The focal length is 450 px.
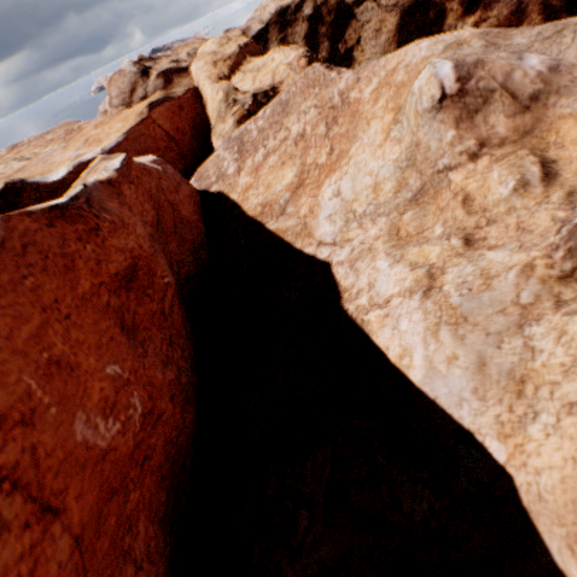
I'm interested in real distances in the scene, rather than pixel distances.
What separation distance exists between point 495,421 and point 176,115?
32.1 metres

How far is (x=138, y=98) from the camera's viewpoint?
50.0m

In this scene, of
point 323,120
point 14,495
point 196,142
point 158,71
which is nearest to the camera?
point 14,495

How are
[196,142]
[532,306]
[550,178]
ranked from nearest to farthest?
[532,306] < [550,178] < [196,142]

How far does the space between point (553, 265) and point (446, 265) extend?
2808mm

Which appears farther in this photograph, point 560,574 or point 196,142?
point 196,142

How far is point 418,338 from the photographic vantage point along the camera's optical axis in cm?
1168

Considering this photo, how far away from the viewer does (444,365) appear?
11.0 metres

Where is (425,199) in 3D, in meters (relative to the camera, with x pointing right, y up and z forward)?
(4.83, 3.10, 15.48)

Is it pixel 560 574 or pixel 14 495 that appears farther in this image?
pixel 560 574

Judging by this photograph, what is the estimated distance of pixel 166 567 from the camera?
1034 cm

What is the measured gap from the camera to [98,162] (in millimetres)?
17317

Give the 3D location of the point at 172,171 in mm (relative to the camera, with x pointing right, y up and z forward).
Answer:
(-5390, 5603, 22346)

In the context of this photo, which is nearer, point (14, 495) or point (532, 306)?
point (14, 495)

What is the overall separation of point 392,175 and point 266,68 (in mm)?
23007

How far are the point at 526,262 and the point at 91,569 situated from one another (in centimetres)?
1126

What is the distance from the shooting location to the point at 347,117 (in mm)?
19990

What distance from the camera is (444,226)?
14.2 metres

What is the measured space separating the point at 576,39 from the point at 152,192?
1588 centimetres

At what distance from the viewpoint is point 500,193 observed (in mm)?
13306

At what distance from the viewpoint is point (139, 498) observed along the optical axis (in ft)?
31.3

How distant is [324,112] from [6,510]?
1911 cm

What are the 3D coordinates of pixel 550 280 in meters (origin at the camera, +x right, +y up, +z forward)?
(6.51, 0.20, 10.68)
